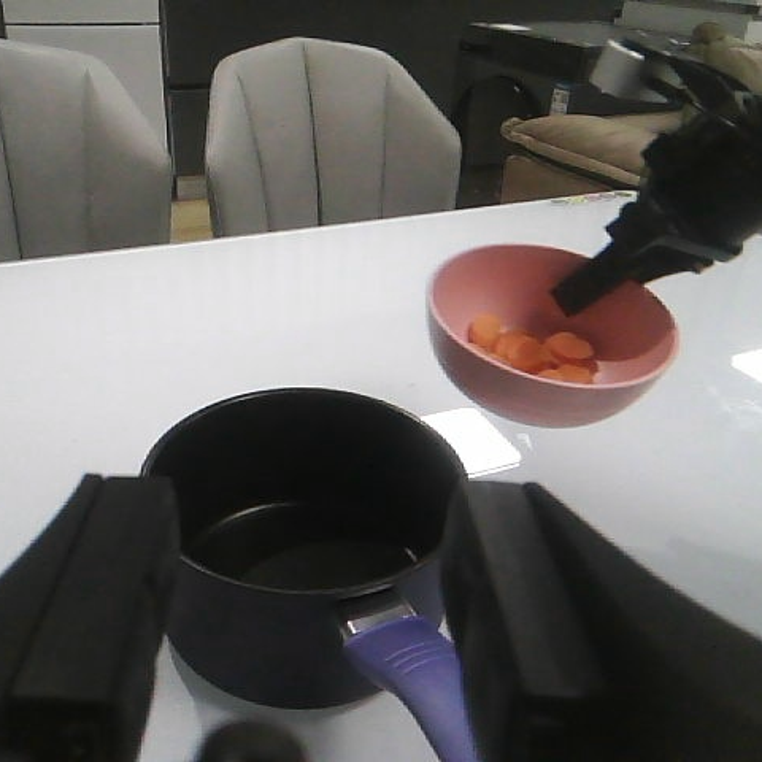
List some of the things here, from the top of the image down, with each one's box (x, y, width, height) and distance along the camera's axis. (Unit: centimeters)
1. gray chair: [206, 38, 254, 197]; 141.3 cm
2. brown cushion: [502, 111, 179, 76]; 170.3 cm
3. orange carrot slice: [467, 313, 35, 36]; 45.2 cm
4. orange carrot slice: [494, 329, 36, 33]; 45.5 cm
5. orange carrot slice: [545, 332, 49, 30]; 44.7 cm
6. orange carrot slice: [506, 335, 40, 38]; 44.5 cm
7. orange carrot slice: [557, 364, 37, 20]; 43.6 cm
8. black pot: [141, 389, 334, 371]; 49.6 cm
9. blue object: [344, 616, 135, 146]; 29.9 cm

